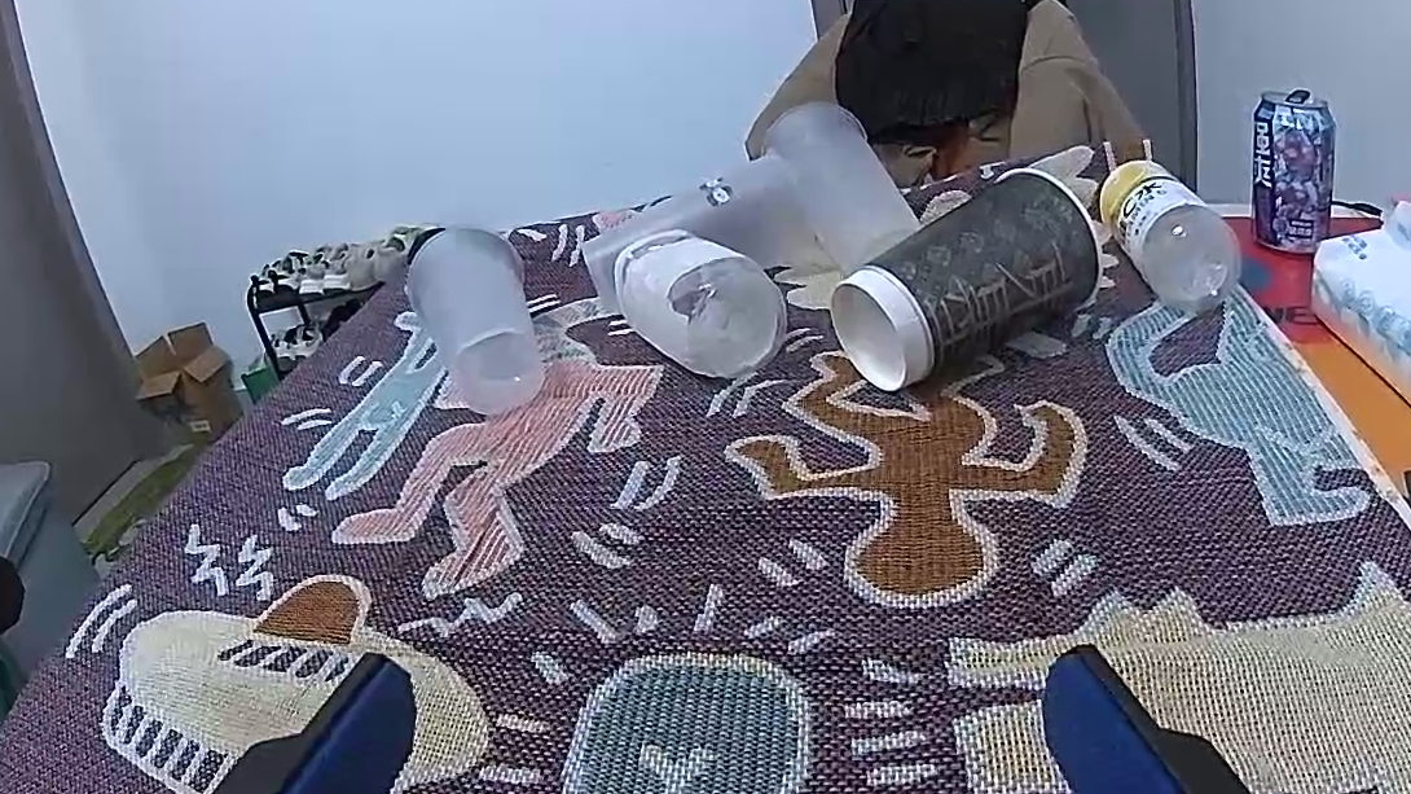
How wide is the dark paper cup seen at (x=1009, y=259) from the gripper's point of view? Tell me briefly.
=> About 7.2 cm.
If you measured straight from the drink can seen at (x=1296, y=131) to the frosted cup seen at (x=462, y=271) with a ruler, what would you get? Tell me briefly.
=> Best guess: 59.3 cm.
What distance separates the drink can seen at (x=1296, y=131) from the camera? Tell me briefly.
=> Approximately 42.3 cm.
